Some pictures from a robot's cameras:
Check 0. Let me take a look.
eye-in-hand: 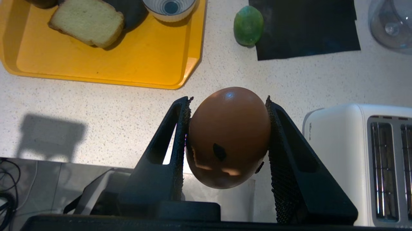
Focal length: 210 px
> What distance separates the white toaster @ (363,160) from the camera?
~26.1 centimeters.
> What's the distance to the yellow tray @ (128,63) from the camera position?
~44.0 centimeters.
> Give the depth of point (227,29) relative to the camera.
~46.2 centimeters.
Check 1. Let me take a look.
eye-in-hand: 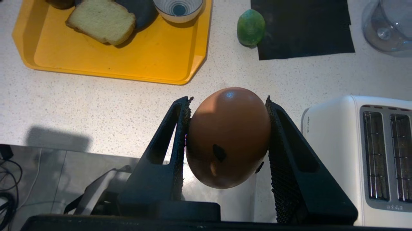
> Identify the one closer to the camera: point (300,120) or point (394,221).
Point (394,221).
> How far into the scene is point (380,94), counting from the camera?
~48.4 centimeters.
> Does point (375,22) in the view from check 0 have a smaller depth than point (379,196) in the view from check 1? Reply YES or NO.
NO.
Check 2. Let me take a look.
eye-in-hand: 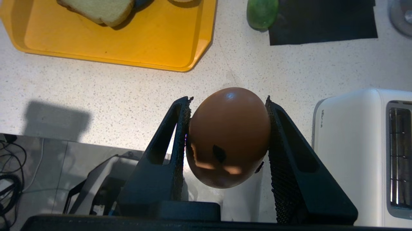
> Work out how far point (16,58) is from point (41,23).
~8.8 centimeters.
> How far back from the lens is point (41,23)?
~43.0 centimeters.
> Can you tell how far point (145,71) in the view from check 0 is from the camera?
~43.9 centimeters.
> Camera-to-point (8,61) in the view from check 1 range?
~45.8 centimeters.
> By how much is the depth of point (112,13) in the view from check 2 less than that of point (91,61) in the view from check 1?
6.4 centimeters.
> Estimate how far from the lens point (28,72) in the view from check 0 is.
~42.7 centimeters.
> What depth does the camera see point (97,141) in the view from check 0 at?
~41.2 centimeters.
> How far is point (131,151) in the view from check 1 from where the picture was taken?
~42.9 centimeters.
